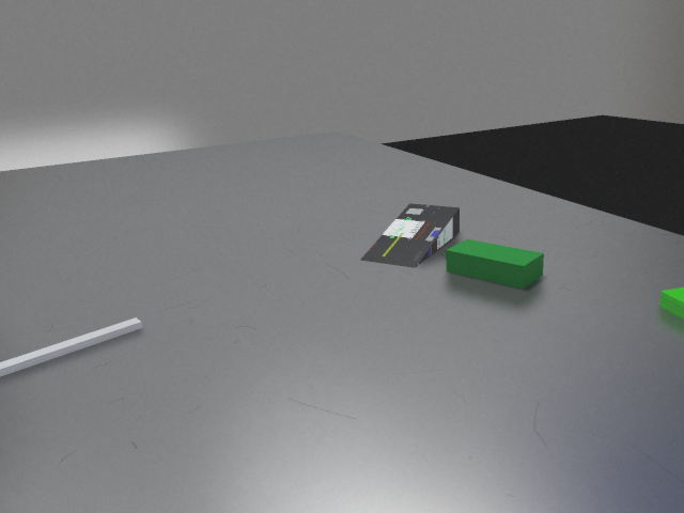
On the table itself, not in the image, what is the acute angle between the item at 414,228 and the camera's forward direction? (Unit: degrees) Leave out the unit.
32
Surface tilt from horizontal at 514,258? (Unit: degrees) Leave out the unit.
1
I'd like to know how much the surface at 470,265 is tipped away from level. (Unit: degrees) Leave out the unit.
90
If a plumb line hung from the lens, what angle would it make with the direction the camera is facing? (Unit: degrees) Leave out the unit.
70
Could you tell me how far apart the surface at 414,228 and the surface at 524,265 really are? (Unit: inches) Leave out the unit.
5.4
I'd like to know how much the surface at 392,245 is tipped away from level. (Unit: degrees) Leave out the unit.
13
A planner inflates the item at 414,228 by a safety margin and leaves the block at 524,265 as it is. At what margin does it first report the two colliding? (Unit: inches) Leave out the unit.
1.0
